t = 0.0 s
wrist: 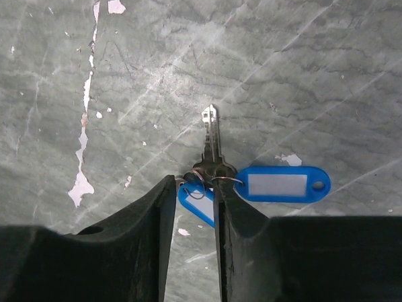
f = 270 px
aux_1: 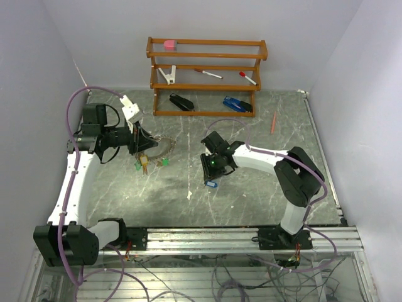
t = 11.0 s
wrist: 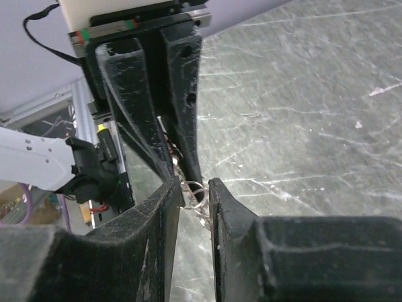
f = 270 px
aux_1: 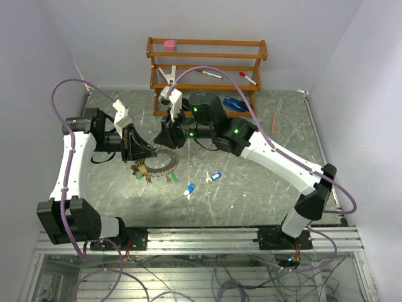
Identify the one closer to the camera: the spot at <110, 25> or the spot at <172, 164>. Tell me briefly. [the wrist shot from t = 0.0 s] The spot at <110, 25> is the nearer one.
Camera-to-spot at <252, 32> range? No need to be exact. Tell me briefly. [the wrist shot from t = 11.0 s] It's 584 mm away.
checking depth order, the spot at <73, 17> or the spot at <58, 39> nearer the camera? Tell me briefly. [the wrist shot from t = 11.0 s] It looks like the spot at <73, 17> is nearer.
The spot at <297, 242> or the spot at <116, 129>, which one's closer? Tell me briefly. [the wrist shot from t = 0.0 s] The spot at <297, 242>.
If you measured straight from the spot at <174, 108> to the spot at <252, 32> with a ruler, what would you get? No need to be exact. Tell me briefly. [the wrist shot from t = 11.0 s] Close to 496 mm.
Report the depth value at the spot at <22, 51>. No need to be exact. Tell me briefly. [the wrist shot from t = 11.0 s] It's about 540 mm away.
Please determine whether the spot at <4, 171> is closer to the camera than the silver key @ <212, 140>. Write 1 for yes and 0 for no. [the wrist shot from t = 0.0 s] 0
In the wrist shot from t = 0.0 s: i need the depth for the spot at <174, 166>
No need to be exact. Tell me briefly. Estimated at 158 mm.
